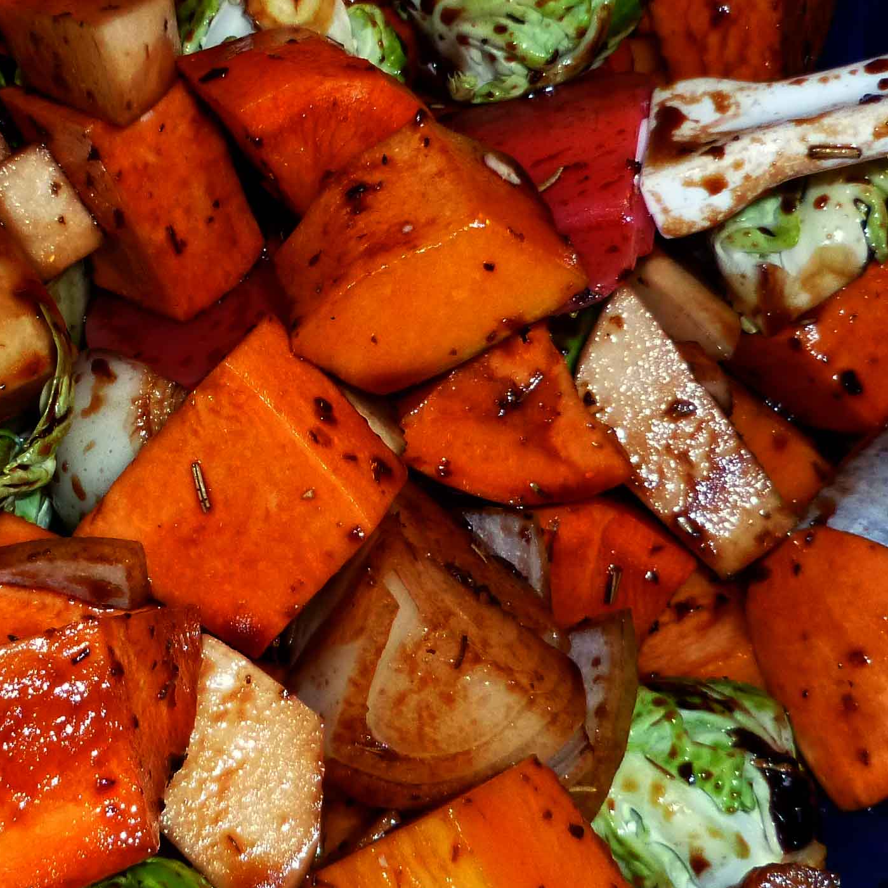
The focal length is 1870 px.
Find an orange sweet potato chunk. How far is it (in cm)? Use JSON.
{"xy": [254, 493], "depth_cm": 20.5}
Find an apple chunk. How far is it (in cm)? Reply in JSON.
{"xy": [97, 39], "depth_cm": 21.3}
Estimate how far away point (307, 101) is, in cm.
21.8
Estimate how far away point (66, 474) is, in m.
0.223
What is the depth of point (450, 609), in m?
0.203
